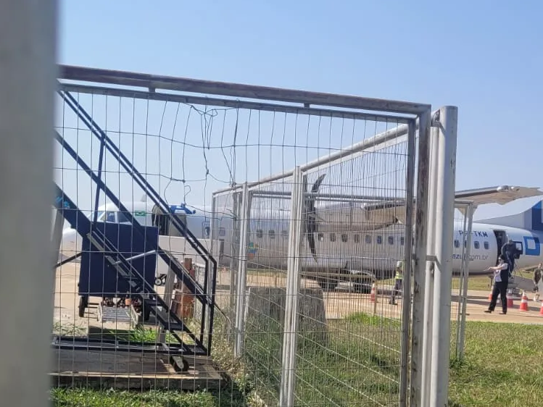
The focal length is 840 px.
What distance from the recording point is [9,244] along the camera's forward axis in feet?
2.24

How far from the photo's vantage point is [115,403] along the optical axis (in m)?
6.70

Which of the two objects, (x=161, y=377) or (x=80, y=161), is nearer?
(x=80, y=161)

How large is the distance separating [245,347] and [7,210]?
7.67 meters

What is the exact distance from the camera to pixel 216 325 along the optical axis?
34.7ft

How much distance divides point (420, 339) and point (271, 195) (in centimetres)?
324

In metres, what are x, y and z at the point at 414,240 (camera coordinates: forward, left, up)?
(3.69, -0.63, -0.16)

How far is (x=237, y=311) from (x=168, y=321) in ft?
2.62

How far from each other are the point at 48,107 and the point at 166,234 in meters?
6.51

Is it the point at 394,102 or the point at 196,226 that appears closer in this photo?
the point at 394,102

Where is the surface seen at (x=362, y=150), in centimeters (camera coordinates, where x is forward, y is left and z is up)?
(444, -48, 27)

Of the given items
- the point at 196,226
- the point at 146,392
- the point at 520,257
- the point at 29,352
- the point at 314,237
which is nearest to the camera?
the point at 29,352

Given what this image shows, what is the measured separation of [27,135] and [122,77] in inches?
114

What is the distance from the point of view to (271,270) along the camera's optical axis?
5786mm

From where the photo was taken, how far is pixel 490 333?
47.8 feet

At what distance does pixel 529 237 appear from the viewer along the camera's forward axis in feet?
106

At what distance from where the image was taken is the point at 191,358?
8.50 m

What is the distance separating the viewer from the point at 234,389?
24.7ft

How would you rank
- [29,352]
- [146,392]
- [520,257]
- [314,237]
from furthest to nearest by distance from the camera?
[520,257] → [146,392] → [314,237] → [29,352]

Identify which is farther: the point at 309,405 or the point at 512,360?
the point at 512,360

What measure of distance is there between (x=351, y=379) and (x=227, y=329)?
4.68 metres

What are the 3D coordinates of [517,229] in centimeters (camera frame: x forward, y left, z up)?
(3314, -978, -105)

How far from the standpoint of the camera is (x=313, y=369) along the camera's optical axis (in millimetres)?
5400
